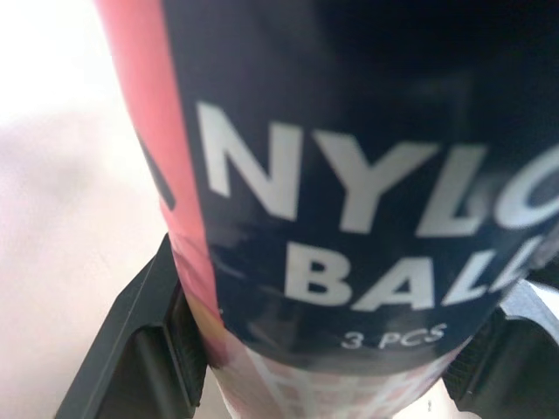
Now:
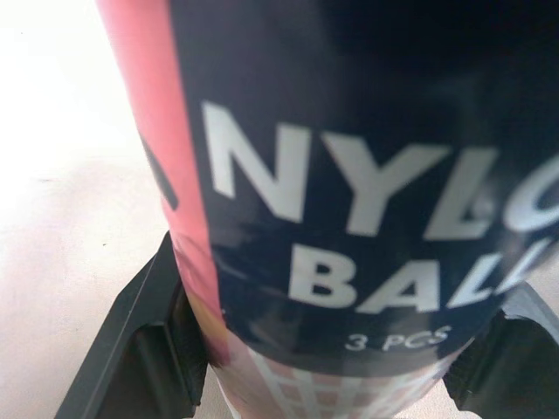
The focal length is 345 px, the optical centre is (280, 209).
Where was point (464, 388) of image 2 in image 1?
on the gripper
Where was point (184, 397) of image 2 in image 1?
on the gripper
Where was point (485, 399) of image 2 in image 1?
on the gripper
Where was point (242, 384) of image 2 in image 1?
on the gripper
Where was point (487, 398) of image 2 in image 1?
on the gripper
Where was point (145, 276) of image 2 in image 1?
on the gripper
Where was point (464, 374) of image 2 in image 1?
on the gripper
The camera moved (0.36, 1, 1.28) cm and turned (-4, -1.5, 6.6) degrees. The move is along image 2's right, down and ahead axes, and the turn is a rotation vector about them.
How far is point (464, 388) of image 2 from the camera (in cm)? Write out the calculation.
In image 1: it moves with the camera, so can't triangulate
Depth by eye ≈ 6.6 cm
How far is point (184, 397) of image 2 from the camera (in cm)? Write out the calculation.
In image 1: it moves with the camera, so can't triangulate
Depth by eye ≈ 6.4 cm
